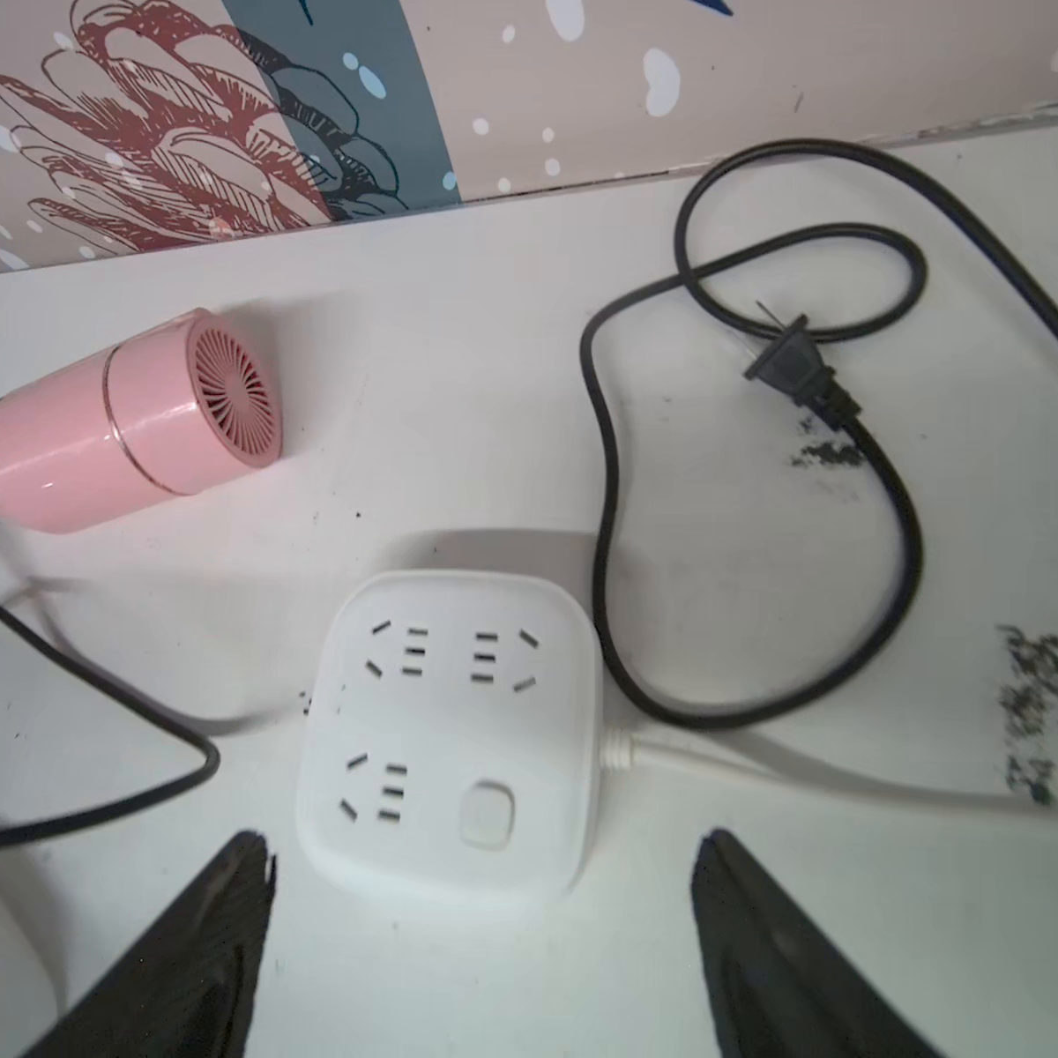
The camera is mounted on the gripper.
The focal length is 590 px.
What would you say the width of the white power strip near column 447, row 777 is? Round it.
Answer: 10 cm
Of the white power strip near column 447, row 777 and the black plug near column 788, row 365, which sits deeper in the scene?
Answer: The black plug
